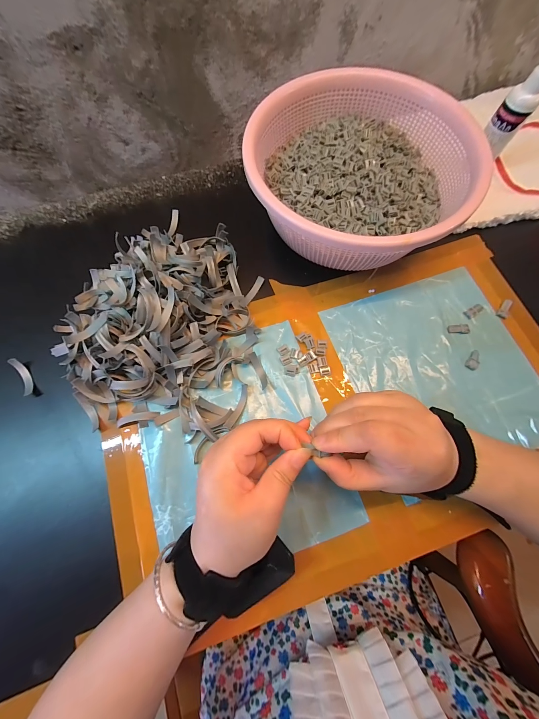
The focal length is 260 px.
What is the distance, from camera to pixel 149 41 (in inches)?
11.44

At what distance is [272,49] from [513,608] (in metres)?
0.741

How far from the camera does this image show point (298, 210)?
0.319 meters

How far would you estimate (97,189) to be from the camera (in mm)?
409

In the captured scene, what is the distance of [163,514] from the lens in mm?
273

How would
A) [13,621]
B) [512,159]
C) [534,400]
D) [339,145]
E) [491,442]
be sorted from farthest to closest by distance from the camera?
[512,159] → [339,145] → [534,400] → [13,621] → [491,442]

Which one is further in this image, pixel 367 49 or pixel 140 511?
pixel 367 49

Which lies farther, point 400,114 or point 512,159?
point 512,159

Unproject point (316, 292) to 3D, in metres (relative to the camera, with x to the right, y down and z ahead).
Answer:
(0.065, -0.092, 0.362)

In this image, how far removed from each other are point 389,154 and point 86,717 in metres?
0.614

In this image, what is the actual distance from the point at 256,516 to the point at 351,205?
0.355 m

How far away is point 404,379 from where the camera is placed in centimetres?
32.5

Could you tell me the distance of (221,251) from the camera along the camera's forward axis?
35.2 cm

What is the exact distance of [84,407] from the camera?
30.5 centimetres

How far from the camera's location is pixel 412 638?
24.1cm

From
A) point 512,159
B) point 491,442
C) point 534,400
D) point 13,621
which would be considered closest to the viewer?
point 491,442

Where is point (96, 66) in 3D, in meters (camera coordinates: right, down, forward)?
(-0.194, -0.328, 0.294)

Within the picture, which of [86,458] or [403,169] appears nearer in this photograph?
[86,458]

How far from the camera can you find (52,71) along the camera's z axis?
0.288 meters

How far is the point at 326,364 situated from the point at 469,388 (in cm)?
17.5

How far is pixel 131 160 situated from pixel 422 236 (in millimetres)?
415

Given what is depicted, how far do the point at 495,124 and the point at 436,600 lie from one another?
653mm

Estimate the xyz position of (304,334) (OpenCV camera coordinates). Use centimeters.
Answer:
(4.5, -3.2, 33.5)
